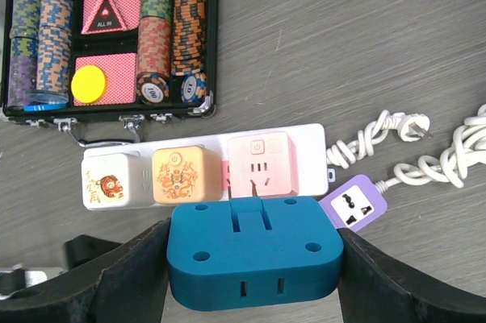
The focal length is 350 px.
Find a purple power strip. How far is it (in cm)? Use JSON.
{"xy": [355, 204], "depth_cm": 36.7}
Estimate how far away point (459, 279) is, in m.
0.371
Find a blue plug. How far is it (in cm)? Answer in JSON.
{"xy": [255, 247], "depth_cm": 12.6}
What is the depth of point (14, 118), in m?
0.454
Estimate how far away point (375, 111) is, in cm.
39.7
